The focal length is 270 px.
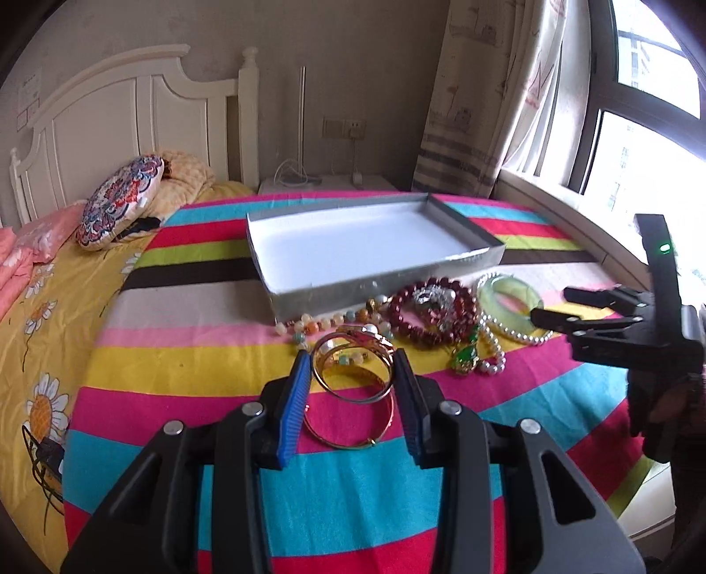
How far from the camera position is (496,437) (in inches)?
2.50

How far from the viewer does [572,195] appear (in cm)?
61.8

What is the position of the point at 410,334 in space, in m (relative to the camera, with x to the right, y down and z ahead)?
(0.047, 0.035, 0.216)

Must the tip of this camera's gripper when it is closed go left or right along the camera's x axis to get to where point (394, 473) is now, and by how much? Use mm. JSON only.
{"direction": "right", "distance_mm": 25}

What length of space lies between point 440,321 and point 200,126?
3.543 ft

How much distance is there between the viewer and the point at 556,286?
307 mm

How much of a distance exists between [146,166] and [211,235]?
0.58 meters

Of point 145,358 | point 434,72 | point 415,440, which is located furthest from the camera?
point 434,72

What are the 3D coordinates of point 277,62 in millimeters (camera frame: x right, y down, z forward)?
(-281, -865, 731)

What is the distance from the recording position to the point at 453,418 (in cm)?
6.8

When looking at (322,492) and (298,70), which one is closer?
(322,492)

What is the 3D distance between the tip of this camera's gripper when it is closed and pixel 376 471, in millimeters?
74

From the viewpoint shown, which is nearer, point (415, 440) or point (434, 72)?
point (415, 440)

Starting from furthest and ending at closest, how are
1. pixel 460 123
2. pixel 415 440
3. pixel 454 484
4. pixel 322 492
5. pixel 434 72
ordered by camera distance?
pixel 434 72 → pixel 460 123 → pixel 322 492 → pixel 415 440 → pixel 454 484

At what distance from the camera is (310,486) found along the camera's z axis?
0.13 meters

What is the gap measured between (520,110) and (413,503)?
81.1cm

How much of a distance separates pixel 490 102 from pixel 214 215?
0.85m

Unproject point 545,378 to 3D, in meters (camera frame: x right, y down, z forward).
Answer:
(0.173, 0.078, 0.190)

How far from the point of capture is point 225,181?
94.3 centimetres

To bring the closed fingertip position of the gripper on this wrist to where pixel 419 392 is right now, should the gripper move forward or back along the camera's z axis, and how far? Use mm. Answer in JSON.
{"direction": "back", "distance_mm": 48}

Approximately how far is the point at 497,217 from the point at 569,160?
66.1 cm

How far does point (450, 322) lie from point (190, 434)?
212 millimetres

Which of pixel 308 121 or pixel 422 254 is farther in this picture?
pixel 308 121

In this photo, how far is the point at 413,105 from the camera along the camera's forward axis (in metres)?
0.95

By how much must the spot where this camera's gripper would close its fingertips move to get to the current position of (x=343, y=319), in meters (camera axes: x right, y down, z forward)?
(-0.007, -0.011, 0.095)

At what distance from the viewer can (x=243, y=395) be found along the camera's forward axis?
168 millimetres

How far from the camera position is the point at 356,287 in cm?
23.1
